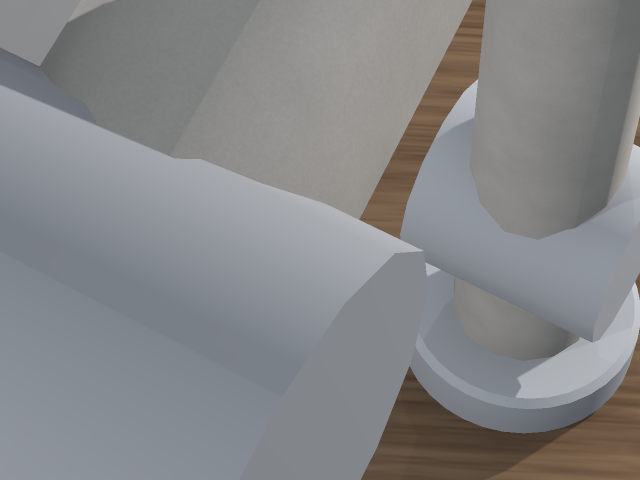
Q: Camera-to-surface at (575, 15) range?
A) 502 millimetres
B) 753 millimetres
C) 1130 millimetres
A: B
Q: Is the surface at (481, 421) less than 700 millimetres away from where the picture was taken?
A) No
B) Yes
A: A
Q: I'd like to know which is nearer the camera: the surface at (635, 359) or the surface at (110, 0).
A) the surface at (635, 359)
B) the surface at (110, 0)
A: B
Q: Estimate how far from the lens the surface at (454, 22) is.
A) 830 millimetres
B) 415 millimetres
A: B
Q: From this vantage point, how far off is the surface at (386, 228)?
A) 4508 millimetres
B) 534 millimetres
C) 2214 millimetres
D) 1088 millimetres
A: D
Q: Camera-to-surface at (414, 228) range?
A) 414 millimetres
B) 621 millimetres
C) 1398 millimetres
D) 932 millimetres
A: D
